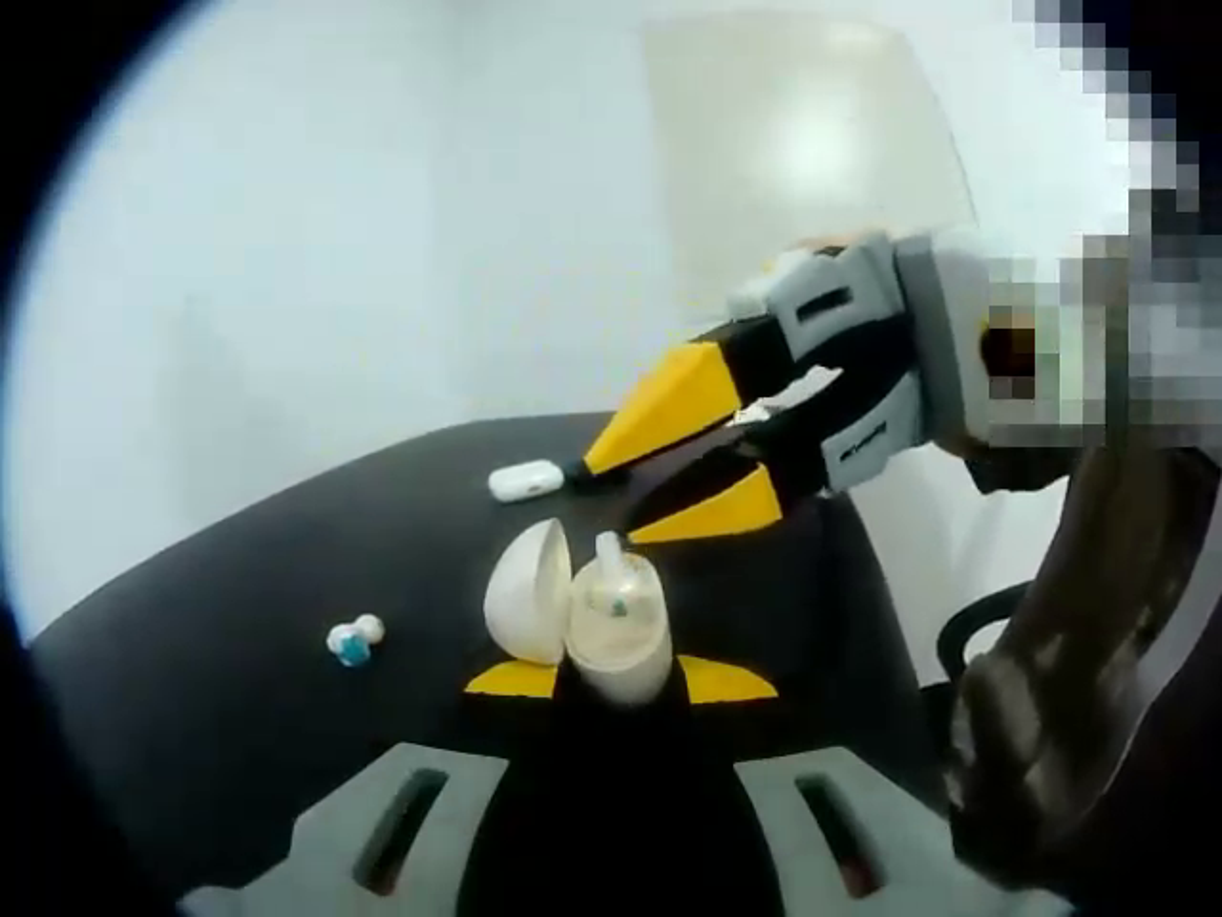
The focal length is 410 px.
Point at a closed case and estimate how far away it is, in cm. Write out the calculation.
Pixel: (526, 480)
Endpoints: (488, 490), (563, 471)
Apparent span = sqrt((563 - 488)**2 + (490 - 471)**2) = 77 px
True span ~ 6.0 cm
Depth = focal length * true span / apparent span = 410 * 6.0 / 77 = 31.9 cm
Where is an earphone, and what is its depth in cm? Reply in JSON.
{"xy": [611, 558], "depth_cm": 11.1}
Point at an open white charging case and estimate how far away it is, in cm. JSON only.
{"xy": [615, 627], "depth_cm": 9.3}
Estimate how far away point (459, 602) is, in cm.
17.5
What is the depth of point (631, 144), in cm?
55.0
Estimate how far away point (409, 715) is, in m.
0.10
